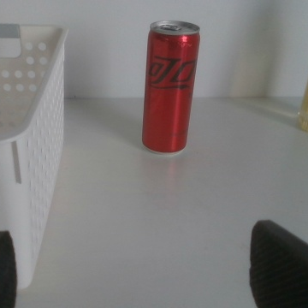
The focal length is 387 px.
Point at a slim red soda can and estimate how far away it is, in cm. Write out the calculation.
Position in the image: (171, 88)
Endpoints: (161, 152), (175, 20)
Size in pixels = √((175 − 161)² + (152 − 20)²) = 133 px
Physical size ≈ 15.1 cm
Distance = focal length × physical size ÷ size in pixels = 387 × 15.1 ÷ 133 = 43.9 cm
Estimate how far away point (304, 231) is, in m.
0.36
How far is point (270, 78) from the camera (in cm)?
62.7
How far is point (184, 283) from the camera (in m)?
0.30
